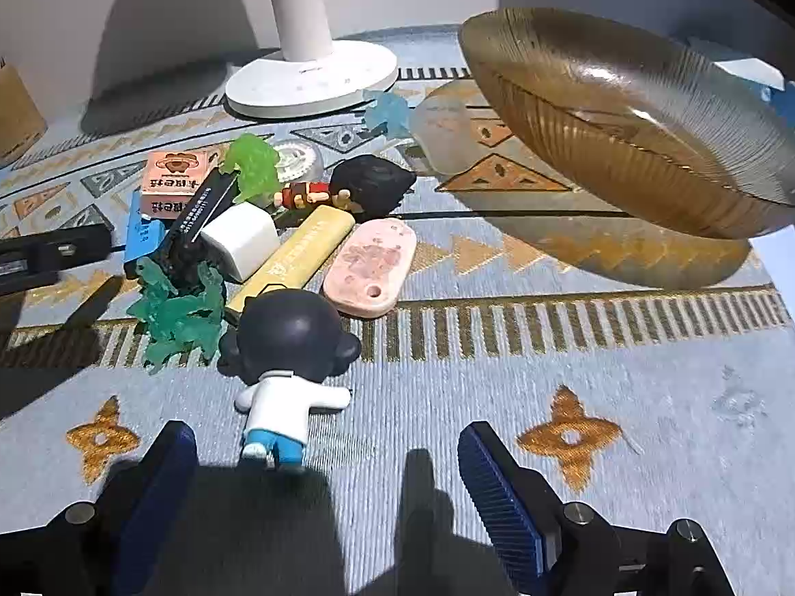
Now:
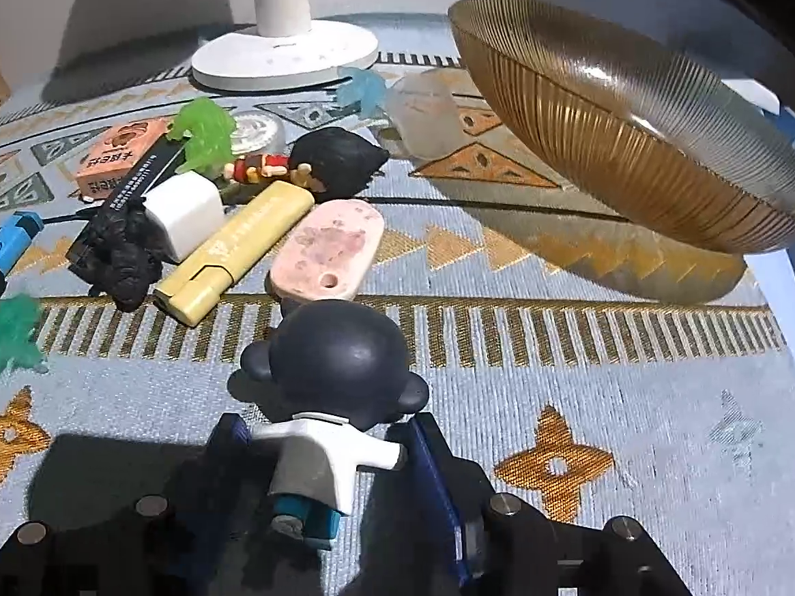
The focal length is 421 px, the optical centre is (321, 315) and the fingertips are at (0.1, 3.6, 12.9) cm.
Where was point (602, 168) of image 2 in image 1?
[601, 174]
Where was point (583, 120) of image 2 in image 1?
[580, 135]
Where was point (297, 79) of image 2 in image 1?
[326, 104]
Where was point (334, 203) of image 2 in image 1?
[372, 223]
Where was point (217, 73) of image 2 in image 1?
[251, 102]
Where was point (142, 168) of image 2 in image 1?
[200, 200]
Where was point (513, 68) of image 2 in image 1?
[517, 92]
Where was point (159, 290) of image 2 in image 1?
[229, 307]
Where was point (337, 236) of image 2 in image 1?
[377, 252]
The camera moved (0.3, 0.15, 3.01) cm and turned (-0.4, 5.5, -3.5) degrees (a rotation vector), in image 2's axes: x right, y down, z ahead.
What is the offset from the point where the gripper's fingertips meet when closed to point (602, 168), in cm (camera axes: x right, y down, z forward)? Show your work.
In image 1: (601, 174)
Lens distortion: too large to triangulate
Depth by eye ≈ 13.3 cm
Right of the camera ≈ 11.2 cm
Down from the camera ≈ -5.9 cm
Offset = (right, down, depth) - fingertips = (11.2, -5.9, 13.3) - (0.1, 3.6, 12.9) = (11.1, -9.5, 0.4) cm
Between the fingers? no
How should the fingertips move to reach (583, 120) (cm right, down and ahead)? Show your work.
In image 1: (580, 135)
Lens distortion: noticeable, but triangulation still works here
Corrected for the turn = (580, 135) rotated by (0.4, -5.5, 3.5) degrees = (538, 155)
Disparity in x = 538 - 583 = -45 px
Pixels from centre = 538 - 321 = 217 px
Depth = (focal length * move right - pixels from centre * move ahead) / disparity = (421 * 0.3 - 217 * 3.01) / (-45) = (126.3 - 653.17) / (-45) = -526.87 / (-45) = 11.7 cm
Right of the camera ≈ 9.4 cm
Down from the camera ≈ -7.0 cm
Offset = (right, down, depth) - fingertips = (9.4, -7.0, 11.7) - (0.1, 3.6, 12.9) = (9.3, -10.6, -1.2) cm
Between the fingers? no
